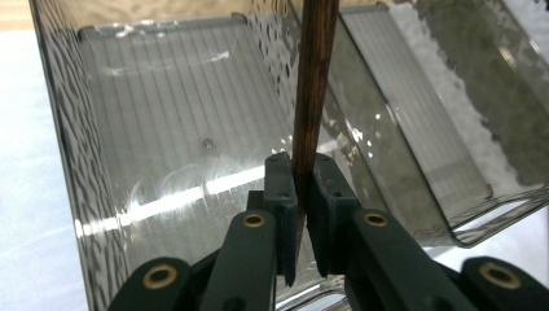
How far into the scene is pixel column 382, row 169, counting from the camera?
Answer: Somewhere near 20.8 cm.
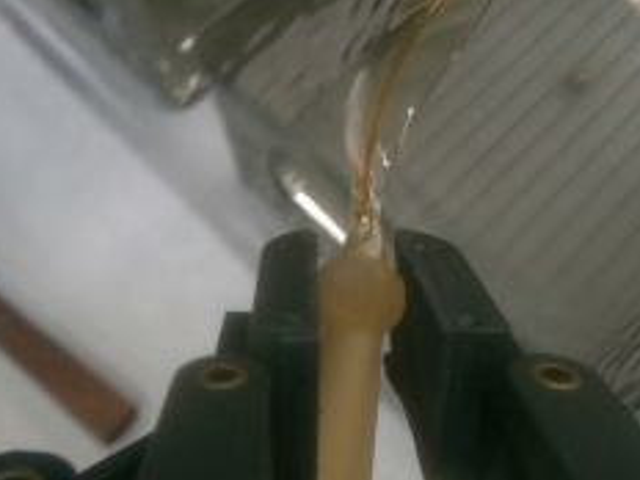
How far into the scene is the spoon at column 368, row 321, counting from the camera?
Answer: Somewhere near 8.6 cm.
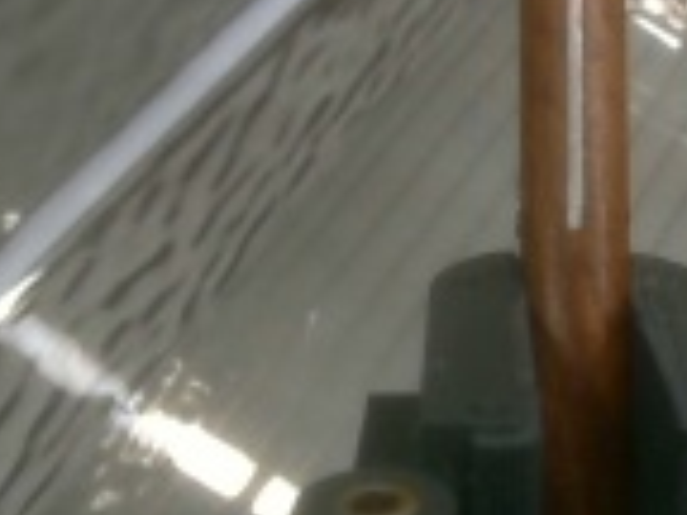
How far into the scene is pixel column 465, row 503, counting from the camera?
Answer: Somewhere near 7.1 cm.
